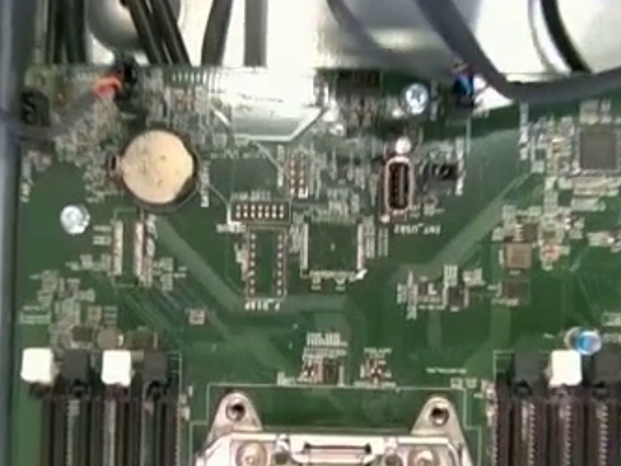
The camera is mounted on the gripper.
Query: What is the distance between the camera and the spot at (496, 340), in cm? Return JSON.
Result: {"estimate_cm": 20.6}
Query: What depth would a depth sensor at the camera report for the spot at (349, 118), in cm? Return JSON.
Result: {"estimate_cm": 21.3}
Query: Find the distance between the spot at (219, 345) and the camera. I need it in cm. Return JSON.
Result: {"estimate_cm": 20.4}
